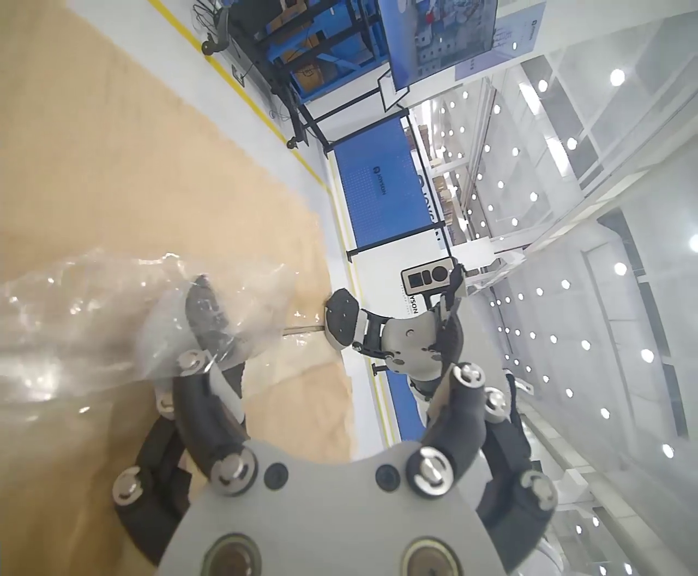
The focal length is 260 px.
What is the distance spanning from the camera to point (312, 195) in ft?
8.719

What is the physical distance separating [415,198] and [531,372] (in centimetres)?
503.6

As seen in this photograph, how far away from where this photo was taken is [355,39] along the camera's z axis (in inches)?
79.04

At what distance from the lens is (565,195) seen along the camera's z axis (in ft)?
12.460

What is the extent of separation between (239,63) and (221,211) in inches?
98.36

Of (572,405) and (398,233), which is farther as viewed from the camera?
(572,405)

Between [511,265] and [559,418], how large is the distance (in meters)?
3.244

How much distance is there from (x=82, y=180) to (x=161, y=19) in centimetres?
196.1

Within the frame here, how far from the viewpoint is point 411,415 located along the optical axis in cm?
273.6

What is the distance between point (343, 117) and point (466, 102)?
247.9 centimetres

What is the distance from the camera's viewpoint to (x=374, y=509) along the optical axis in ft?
0.168

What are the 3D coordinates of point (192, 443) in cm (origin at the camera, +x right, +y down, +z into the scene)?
(-3.6, 3.8, 6.4)

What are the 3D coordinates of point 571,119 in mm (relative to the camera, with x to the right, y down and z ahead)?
(3365, -2454, 3398)

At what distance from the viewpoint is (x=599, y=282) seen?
401.9 cm

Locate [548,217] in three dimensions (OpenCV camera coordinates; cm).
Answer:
(359.2, -125.5, 419.0)

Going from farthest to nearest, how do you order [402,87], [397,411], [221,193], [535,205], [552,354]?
[552,354]
[535,205]
[397,411]
[402,87]
[221,193]

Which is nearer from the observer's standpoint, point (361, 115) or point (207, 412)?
point (207, 412)

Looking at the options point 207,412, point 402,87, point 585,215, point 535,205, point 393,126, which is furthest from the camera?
point 535,205

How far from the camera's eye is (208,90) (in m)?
1.462

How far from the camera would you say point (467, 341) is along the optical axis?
0.097 m

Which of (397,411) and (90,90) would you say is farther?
(397,411)

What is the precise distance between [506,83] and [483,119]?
578 millimetres

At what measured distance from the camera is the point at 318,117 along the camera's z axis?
9.551 ft
